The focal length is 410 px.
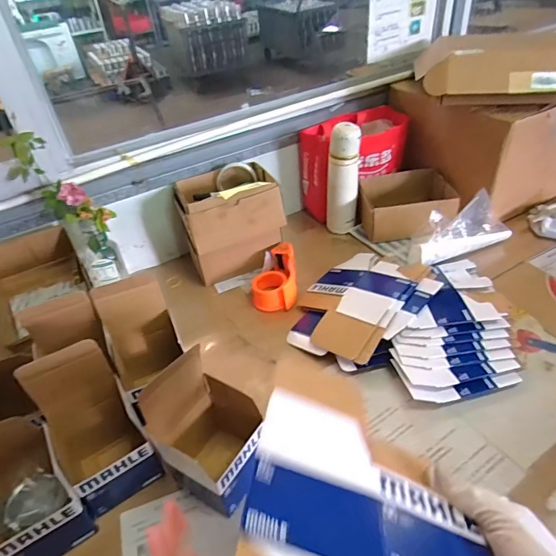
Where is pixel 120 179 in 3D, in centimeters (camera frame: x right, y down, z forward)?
(-30.4, -19.0, 79.6)

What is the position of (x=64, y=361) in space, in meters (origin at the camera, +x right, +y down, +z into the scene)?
(-0.264, 0.103, 0.509)

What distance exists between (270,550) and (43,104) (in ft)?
2.390

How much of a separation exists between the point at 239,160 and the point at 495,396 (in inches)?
26.01

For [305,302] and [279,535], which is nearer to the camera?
[279,535]

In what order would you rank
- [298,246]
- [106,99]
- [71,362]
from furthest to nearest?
[106,99], [298,246], [71,362]

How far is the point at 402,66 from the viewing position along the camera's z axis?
0.974m

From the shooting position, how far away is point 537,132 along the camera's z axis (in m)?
0.807

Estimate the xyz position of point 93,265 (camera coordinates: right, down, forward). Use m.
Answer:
(-0.351, -0.024, 0.784)

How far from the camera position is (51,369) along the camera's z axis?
0.505 metres

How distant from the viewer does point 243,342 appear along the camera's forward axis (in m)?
0.761

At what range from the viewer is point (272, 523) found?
254mm

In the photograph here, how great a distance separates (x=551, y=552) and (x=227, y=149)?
812 millimetres

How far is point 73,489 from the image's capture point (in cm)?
48.6

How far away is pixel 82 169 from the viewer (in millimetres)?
748

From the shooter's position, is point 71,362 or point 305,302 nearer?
point 71,362

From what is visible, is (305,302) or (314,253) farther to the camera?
(314,253)

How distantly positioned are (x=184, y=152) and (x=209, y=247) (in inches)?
8.13

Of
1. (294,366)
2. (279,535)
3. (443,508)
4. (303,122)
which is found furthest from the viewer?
(303,122)

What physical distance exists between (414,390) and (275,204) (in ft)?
1.386

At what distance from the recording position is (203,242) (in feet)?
2.640

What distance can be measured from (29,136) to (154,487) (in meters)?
0.548

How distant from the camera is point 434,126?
3.093ft
